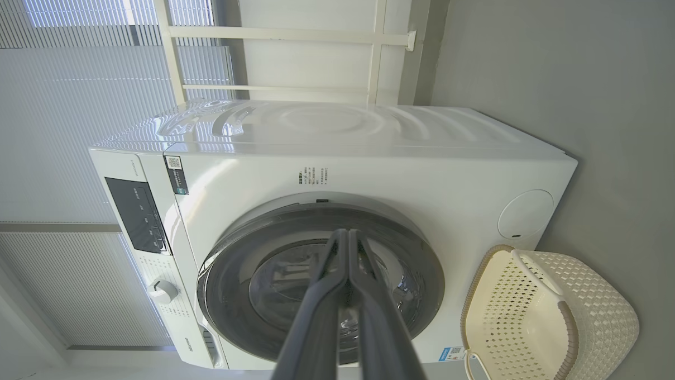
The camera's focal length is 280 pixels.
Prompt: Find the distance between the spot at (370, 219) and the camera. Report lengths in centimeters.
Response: roughly 40.1cm

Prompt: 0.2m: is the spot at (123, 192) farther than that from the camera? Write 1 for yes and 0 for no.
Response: 1

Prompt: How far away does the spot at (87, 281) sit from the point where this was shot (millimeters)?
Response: roughly 1563mm

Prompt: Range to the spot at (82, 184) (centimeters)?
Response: roughly 130.2cm

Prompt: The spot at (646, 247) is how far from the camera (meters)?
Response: roughly 0.350m

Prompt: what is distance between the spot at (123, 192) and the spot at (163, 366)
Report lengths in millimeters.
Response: roughly 1929mm

